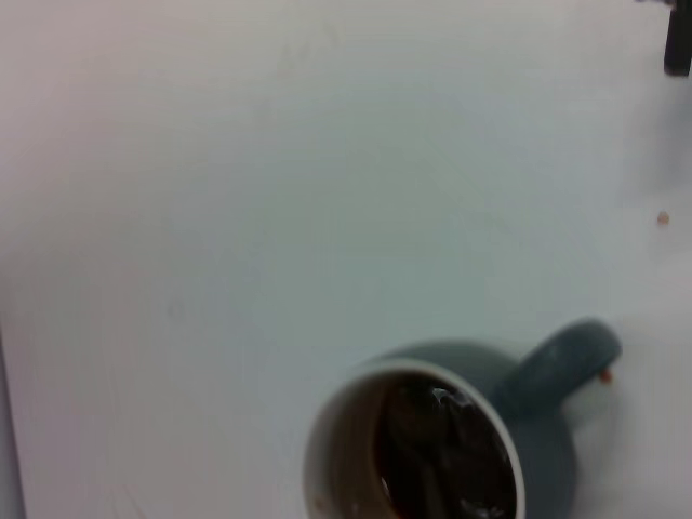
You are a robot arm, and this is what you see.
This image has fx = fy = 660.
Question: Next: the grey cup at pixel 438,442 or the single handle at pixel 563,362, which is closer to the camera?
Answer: The single handle is the nearer one.

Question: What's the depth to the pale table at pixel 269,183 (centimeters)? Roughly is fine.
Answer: That's 35 centimeters.

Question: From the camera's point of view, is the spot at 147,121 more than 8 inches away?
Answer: Yes.

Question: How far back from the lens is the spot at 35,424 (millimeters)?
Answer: Around 408 millimeters.

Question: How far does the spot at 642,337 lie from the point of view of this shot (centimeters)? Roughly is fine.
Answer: 26 centimeters or so.

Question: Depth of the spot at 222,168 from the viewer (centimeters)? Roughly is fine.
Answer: Roughly 36 centimeters from the viewpoint.

